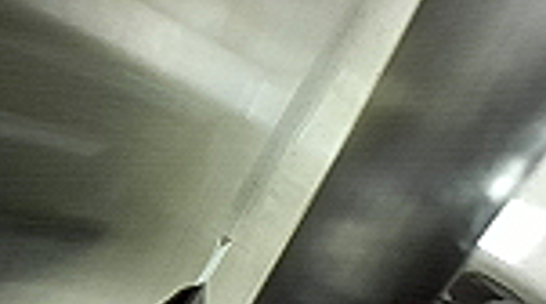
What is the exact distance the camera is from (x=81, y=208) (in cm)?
12.3

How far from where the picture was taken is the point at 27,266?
0.120 m

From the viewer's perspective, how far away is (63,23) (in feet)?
0.306

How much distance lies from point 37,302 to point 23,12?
0.370 ft

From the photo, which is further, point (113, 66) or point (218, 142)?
point (218, 142)

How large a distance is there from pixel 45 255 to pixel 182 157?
0.065 m

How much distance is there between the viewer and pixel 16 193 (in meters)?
0.107

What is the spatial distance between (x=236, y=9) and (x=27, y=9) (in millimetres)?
72

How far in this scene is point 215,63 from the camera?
0.134m

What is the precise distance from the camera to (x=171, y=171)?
146 mm

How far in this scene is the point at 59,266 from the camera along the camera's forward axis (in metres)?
0.128

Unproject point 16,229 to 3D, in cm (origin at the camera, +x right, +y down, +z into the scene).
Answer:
(-9.1, 2.8, 11.2)

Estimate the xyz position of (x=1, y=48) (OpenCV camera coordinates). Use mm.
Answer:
(-75, -29, 89)

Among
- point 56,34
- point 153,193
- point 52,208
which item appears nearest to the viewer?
point 56,34

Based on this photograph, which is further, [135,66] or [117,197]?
[117,197]

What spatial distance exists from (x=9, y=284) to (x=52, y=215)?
0.034 meters

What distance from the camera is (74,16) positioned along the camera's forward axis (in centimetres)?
9.5

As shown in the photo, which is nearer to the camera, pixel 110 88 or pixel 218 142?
pixel 110 88

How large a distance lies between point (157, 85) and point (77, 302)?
106 mm

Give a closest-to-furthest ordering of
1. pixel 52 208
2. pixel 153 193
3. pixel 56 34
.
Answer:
pixel 56 34, pixel 52 208, pixel 153 193

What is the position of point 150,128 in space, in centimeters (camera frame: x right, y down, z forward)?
(-4.8, -0.9, 12.6)

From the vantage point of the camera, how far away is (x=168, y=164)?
0.142 metres
